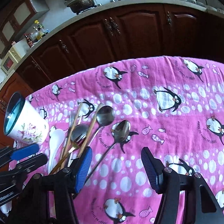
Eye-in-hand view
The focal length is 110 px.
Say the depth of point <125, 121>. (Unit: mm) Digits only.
195
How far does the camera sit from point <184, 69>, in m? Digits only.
0.181
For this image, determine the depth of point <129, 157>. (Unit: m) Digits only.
0.161
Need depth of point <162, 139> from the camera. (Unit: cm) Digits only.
16.0
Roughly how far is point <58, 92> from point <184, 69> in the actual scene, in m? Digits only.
0.347
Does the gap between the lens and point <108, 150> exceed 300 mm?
no
